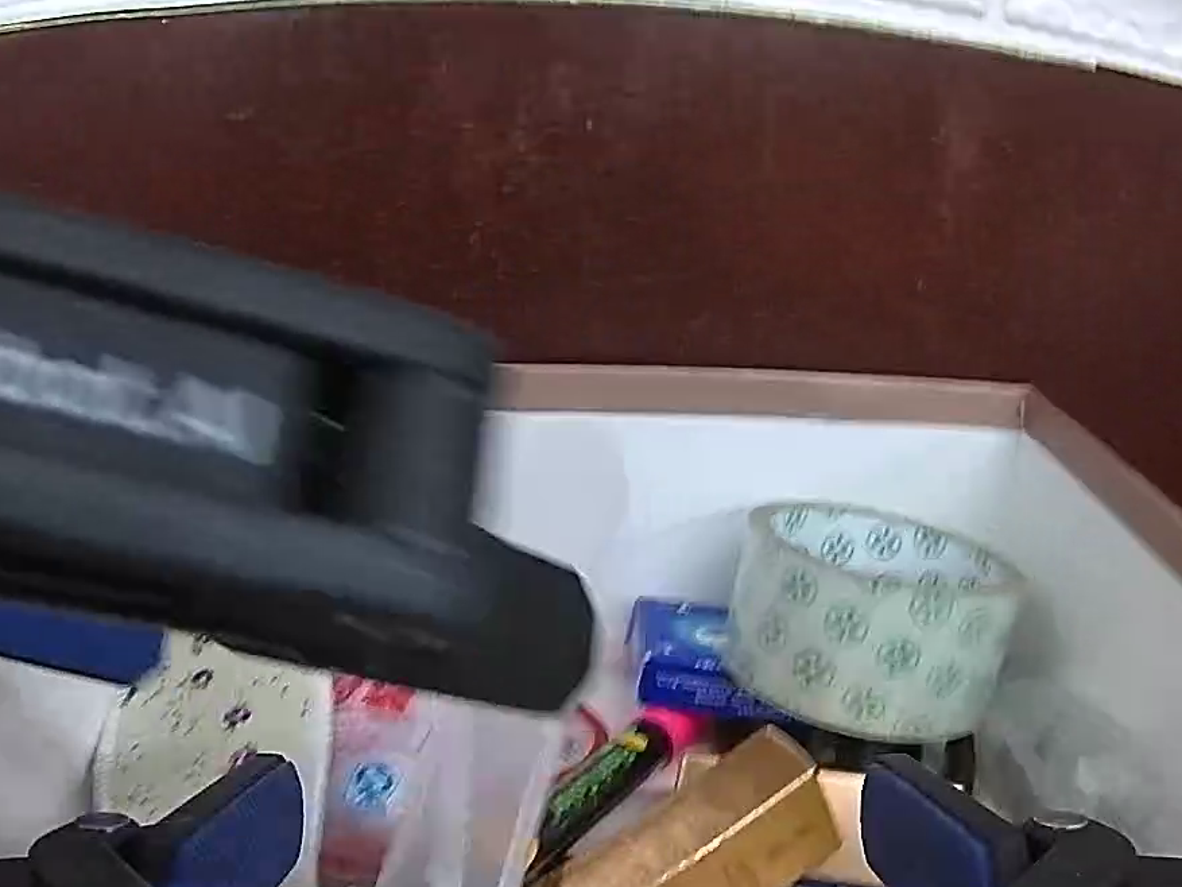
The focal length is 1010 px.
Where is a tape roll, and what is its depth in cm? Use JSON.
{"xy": [869, 622], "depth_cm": 27.4}
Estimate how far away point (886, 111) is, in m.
0.307
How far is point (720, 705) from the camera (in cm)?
31.7
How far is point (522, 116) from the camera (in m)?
0.309
